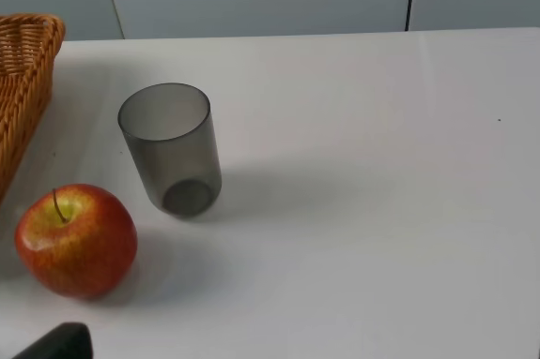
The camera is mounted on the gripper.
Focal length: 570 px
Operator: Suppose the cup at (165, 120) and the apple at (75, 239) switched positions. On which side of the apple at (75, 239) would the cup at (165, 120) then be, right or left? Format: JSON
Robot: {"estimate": "left"}
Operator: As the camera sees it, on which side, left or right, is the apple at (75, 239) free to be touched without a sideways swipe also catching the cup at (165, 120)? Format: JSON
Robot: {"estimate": "left"}
